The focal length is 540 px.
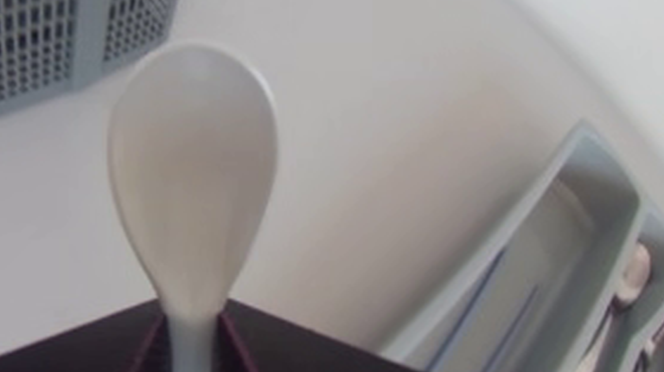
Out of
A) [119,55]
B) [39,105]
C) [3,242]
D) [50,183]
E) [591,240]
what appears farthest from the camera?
[591,240]

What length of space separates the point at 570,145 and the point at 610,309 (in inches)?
5.25

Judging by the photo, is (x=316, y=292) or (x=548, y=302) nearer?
(x=316, y=292)

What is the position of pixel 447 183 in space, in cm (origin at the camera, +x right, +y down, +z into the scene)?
(8.4, -0.1, 38.8)

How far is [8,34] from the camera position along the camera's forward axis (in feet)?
0.733

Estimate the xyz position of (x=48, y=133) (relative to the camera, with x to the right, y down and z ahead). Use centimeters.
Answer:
(-15.8, -2.9, 27.3)

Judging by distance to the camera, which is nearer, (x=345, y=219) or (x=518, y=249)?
(x=345, y=219)

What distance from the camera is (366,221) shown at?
33.6cm

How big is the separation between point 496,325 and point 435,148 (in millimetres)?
139

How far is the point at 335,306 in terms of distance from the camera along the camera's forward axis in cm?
29.4

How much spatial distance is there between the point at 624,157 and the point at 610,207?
0.171 metres

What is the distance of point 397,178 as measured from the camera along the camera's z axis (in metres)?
0.368

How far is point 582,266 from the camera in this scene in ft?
1.278

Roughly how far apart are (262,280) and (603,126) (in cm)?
46.0

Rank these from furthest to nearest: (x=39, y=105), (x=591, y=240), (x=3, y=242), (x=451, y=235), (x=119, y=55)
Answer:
(x=591, y=240)
(x=451, y=235)
(x=119, y=55)
(x=39, y=105)
(x=3, y=242)

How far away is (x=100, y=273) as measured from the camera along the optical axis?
24.6 cm

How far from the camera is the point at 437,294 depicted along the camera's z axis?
10.62 inches

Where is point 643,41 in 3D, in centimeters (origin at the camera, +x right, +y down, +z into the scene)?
(38.6, -16.2, 55.6)

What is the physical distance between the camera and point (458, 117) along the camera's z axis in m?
0.439

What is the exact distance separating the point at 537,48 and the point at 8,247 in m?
0.570

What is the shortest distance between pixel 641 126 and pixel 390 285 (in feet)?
1.573

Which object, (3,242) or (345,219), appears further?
(345,219)

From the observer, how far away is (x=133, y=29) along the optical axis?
0.983 ft
